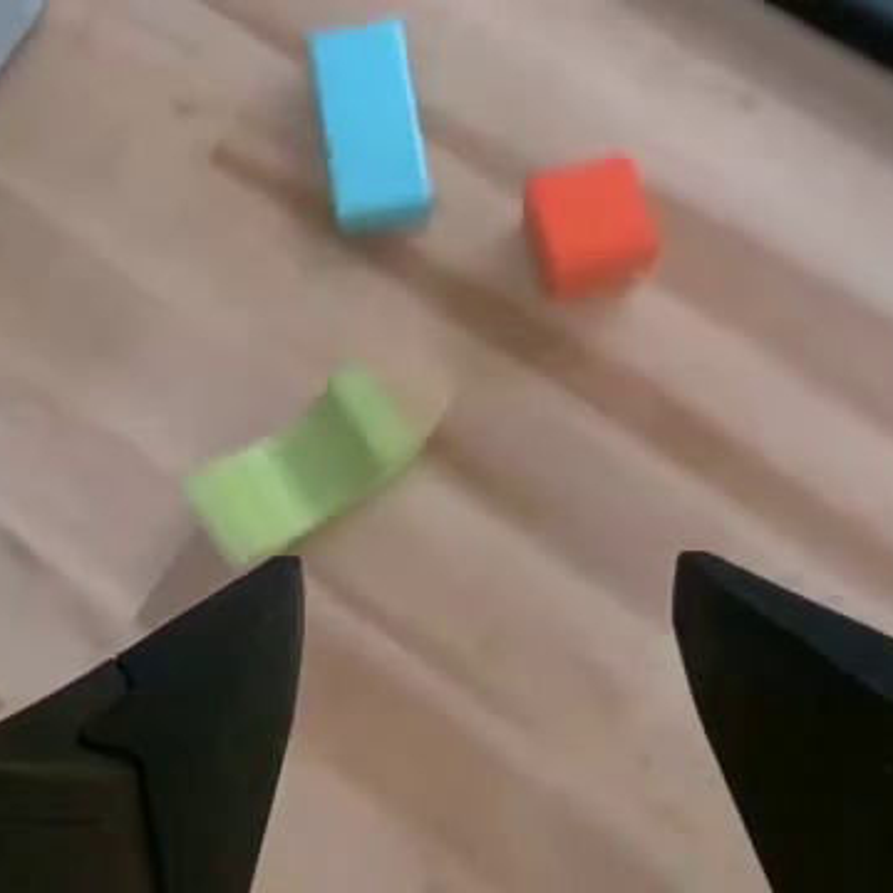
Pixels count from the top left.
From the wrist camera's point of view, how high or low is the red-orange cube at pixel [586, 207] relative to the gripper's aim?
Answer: Up: 4.0 cm.
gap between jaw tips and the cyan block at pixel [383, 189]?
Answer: Approx. 16.7 cm.
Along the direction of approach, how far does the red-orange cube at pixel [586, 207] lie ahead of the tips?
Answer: Approx. 13.8 cm.
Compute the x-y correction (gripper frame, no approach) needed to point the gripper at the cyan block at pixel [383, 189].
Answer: Left: 2.3 cm, up: 4.3 cm.
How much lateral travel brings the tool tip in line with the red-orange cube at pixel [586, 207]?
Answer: Right: 3.4 cm.
